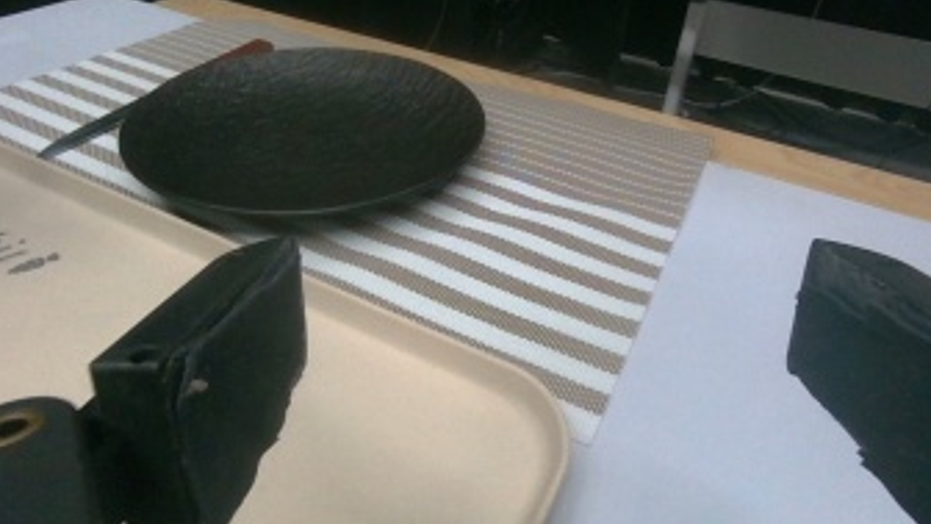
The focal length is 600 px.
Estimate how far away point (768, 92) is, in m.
2.00
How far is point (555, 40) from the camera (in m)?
2.23
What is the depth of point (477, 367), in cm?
23.4
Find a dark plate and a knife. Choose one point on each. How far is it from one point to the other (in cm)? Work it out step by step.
Dark plate: at (295, 134), depth ≈ 37.2 cm
Knife: at (90, 131), depth ≈ 37.2 cm
Offset in the image plane ≈ 12.8 cm
Depth offset = 37.2 - 37.2 = 0.0 cm
Straight-line distance = √(offset in the image plane² + depth offset²) = √(12.8² + 0.0²) = 12.8 cm
